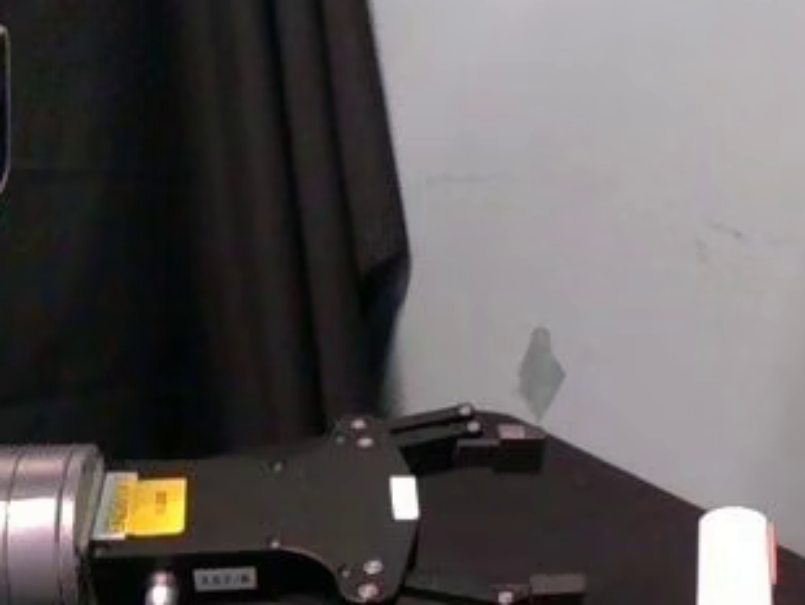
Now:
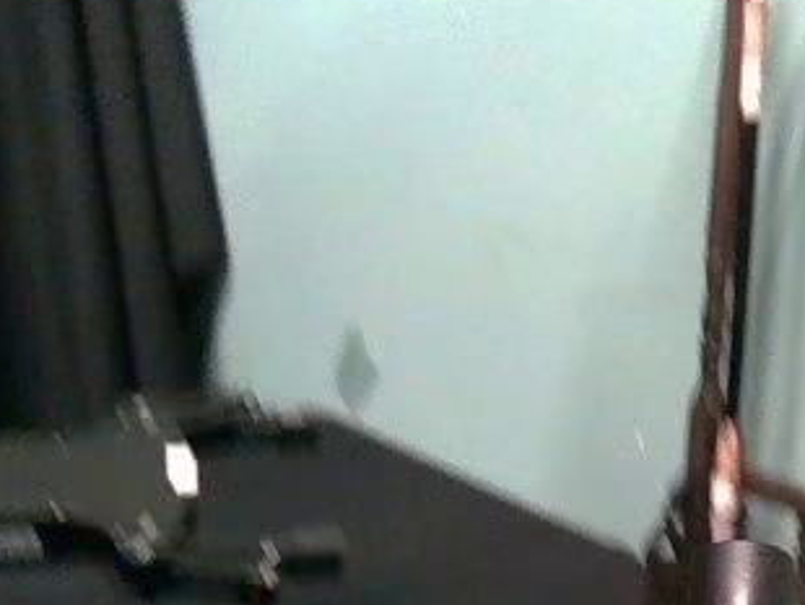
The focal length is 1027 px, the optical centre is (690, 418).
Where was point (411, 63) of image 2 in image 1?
[610, 43]
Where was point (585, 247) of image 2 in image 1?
out of view
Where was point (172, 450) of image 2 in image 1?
[396, 476]
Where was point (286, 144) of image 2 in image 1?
[472, 134]
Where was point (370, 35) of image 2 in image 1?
[565, 14]
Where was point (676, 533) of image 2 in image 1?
out of view
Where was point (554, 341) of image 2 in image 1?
[767, 343]
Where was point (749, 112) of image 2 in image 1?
out of view
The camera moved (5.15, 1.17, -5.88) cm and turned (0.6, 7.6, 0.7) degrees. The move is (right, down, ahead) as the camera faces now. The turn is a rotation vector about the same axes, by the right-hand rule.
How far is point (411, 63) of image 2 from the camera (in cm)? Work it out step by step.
In image 1: (610, 43)
Lens distortion: small
Corrected for the turn = (610, 43) rotated by (-0.6, -7.6, -0.7) degrees = (467, 50)
Shift in x = 467 − 411 = 56 px
Pixels from centre = 467 − 690 = -223 px
Depth = (focal length × move right − pixels from centre × move ahead) ÷ shift = (1027 × 5.15 − (-223) × (-5.88)) ÷ 56 = (5289.05 − 1311.24) ÷ 56 = 3977.81 ÷ 56 = 71.0 cm
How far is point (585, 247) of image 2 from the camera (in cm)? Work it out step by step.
In image 1: out of view, so can't triangulate
Estimated depth ≈ 61.5 cm
